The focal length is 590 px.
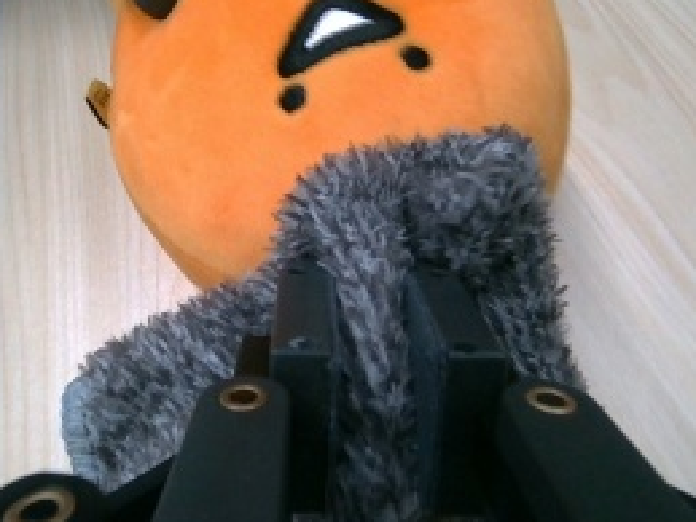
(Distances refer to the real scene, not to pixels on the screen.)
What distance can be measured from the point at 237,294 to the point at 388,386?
30 mm

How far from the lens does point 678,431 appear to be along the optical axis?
0.167 metres

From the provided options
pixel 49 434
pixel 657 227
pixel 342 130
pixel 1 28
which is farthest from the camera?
pixel 1 28

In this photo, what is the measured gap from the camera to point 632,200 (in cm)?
20.8

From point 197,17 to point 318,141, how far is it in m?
0.049

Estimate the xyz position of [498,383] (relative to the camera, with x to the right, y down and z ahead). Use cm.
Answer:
(1.8, 1.5, 7.4)

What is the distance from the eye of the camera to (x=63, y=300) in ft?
0.642

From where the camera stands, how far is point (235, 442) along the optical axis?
0.200ft

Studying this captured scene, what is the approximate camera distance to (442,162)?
0.093 meters

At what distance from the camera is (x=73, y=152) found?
0.232m

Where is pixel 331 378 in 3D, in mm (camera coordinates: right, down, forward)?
(-2, 15, 74)

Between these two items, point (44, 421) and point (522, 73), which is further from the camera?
point (44, 421)

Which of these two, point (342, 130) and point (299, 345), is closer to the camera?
point (299, 345)

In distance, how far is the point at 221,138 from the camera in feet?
0.445

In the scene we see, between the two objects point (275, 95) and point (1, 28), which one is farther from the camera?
point (1, 28)

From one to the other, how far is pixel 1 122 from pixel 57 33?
60mm

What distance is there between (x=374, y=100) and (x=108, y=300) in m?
0.119

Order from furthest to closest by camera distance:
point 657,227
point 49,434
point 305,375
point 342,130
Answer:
point 657,227
point 49,434
point 342,130
point 305,375

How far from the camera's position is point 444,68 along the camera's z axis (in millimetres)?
136

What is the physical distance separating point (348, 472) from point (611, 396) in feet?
0.388

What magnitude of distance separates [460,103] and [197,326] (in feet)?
0.259

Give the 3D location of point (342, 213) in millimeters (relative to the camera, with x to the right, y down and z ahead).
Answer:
(-1, -7, 92)

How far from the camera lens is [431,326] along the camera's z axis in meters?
0.079
